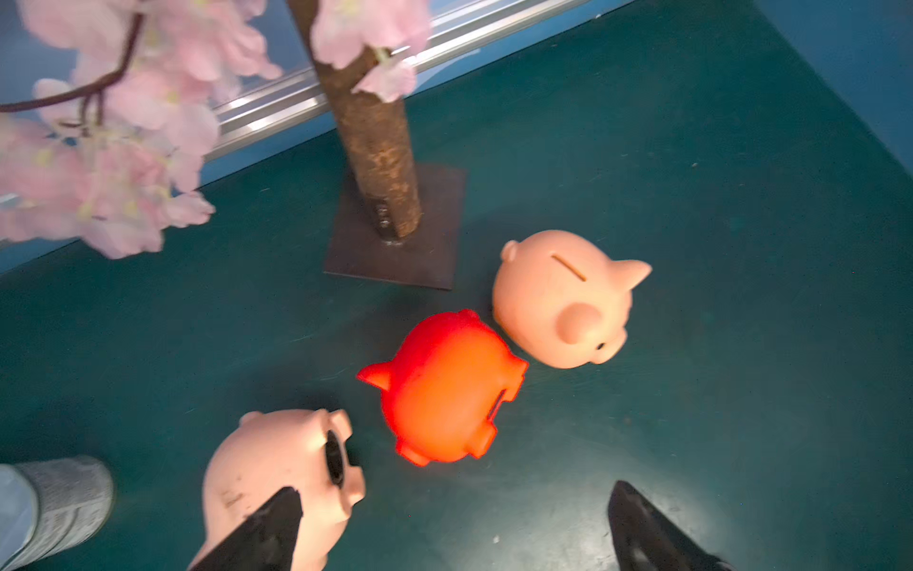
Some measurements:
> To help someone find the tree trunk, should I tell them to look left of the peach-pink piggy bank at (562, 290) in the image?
Yes.
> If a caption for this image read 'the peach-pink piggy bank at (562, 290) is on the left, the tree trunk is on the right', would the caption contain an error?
Yes.
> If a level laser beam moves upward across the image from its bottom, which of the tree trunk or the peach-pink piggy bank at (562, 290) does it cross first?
The peach-pink piggy bank.
